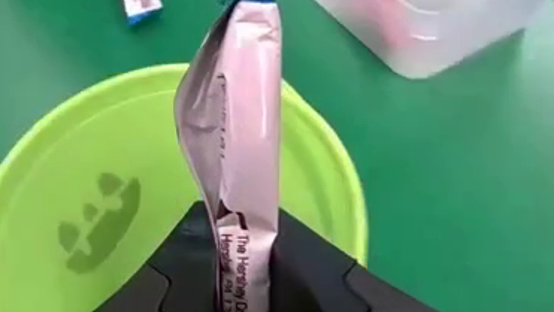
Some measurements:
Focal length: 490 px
The camera is separated from the blue-and-white wrapped candy bar @ x=236, y=136 by 3.2 inches.
Point x=433, y=51 lies at roughly 12.8 inches from the camera.
The z-distance from the camera to point x=517, y=300 is 10.6 inches.
The z-distance from the camera to point x=287, y=218 is 3.8 inches.
